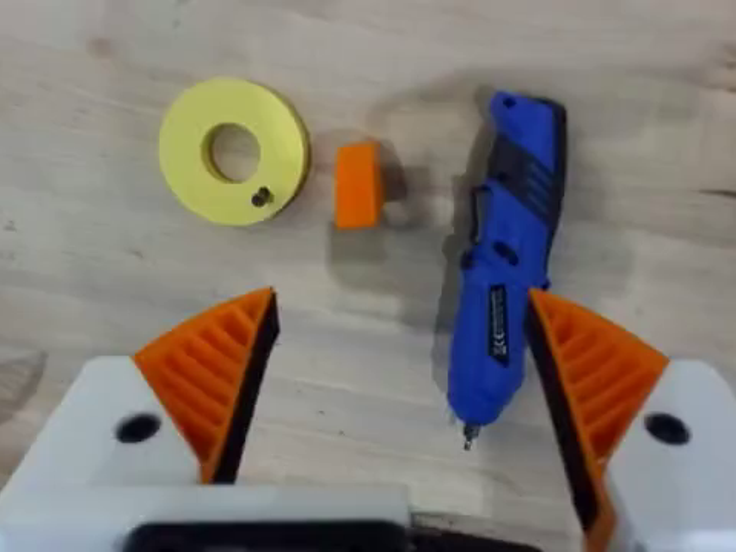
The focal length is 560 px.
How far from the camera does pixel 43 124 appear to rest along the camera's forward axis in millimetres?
362

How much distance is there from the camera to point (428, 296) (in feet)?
1.223

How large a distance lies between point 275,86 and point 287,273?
4.68 inches

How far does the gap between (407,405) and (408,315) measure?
67 millimetres

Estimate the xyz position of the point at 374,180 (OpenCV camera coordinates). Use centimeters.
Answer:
(0.4, -5.0, 29.3)

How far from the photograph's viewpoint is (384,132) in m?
0.348

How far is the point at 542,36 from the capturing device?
327 mm

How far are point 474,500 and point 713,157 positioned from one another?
284mm

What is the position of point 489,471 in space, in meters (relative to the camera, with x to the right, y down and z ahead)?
(0.088, 0.141, 0.405)

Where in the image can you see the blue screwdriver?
(505, 321)

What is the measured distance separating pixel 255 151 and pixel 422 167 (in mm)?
106

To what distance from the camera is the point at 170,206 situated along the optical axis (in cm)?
36.9

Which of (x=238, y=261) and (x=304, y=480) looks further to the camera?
(x=304, y=480)

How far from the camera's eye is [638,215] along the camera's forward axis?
34.9 centimetres

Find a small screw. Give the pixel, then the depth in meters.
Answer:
(261, 195), 0.343 meters

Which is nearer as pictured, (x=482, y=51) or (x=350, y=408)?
(x=482, y=51)

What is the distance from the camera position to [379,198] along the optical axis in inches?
11.48

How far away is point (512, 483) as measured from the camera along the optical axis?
0.406 m

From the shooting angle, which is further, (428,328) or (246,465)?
(246,465)
